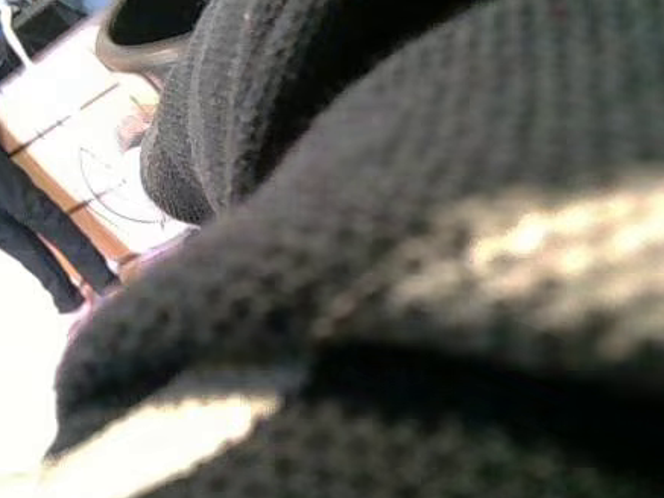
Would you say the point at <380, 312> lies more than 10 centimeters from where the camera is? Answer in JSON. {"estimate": false}
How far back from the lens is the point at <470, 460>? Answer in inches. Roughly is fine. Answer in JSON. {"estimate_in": 2}
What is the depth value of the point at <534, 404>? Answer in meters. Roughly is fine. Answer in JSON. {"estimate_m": 0.06}
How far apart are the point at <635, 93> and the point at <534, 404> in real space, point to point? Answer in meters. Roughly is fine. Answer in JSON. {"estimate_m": 0.03}
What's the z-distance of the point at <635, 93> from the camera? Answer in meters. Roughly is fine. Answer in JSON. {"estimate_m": 0.06}
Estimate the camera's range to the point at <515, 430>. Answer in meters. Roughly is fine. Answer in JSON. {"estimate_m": 0.06}
